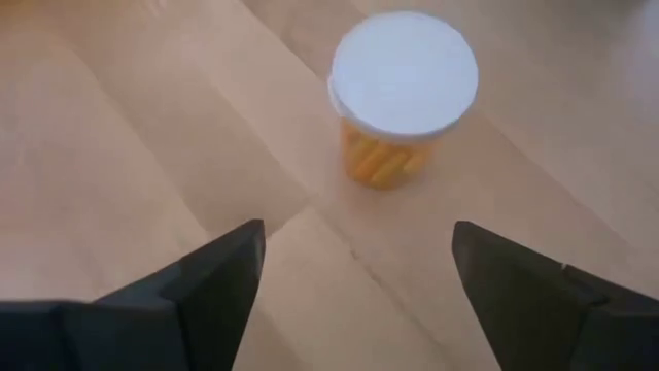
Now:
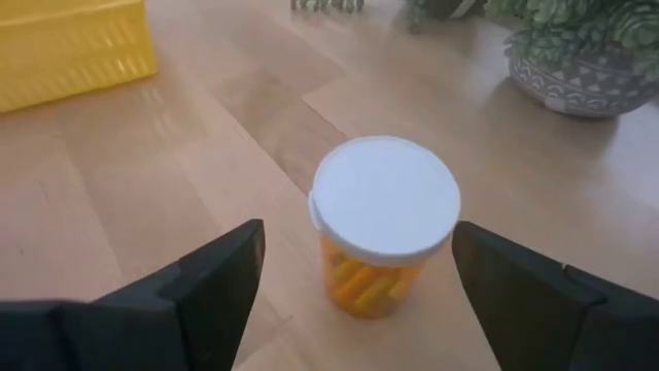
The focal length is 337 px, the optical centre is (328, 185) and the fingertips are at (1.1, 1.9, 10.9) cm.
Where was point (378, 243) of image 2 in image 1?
[393, 124]
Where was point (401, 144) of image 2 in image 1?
[423, 22]
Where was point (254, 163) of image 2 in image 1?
[266, 47]
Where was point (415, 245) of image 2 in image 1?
[430, 125]
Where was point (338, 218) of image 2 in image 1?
[357, 101]
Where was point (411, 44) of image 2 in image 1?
out of view
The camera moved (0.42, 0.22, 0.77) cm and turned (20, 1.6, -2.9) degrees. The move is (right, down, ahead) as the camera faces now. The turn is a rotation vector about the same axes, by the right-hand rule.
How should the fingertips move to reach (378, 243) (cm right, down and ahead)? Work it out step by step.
Same point in image 1: (393, 124)
Lens distortion: small
Without the rotation = (393, 124) rotated by (-20, -1.6, 2.9) degrees = (383, 246)
Shift in x = 383 - 378 = 5 px, too small to triangulate
Depth: about 9.1 cm
Right of the camera = (x - centre x) * depth / focal length = (378 - 328) * 9.1 / 337 = 1.4 cm
Down from the camera = (y - centre y) * depth / focal length = (243 - 185) * 9.1 / 337 = 1.6 cm
Offset = (right, down, depth) - fingertips = (1.4, 1.6, 9.1) - (1.1, 1.9, 10.9) = (0.3, -0.3, -1.8) cm
Between the fingers? yes
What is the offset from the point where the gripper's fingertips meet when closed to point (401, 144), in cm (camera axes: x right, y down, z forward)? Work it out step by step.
Same point in image 1: (423, 22)
Lens distortion: small, but the parallax is too slight for a reliable depth
Depth: about 11.3 cm
Right of the camera = (x - centre x) * depth / focal length = (401 - 328) * 11.3 / 337 = 2.4 cm
Down from the camera = (y - centre y) * depth / focal length = (144 - 185) * 11.3 / 337 = -1.4 cm
Offset = (right, down, depth) - fingertips = (2.4, -1.4, 11.3) - (1.1, 1.9, 10.9) = (1.3, -3.3, 0.4) cm
Between the fingers? no
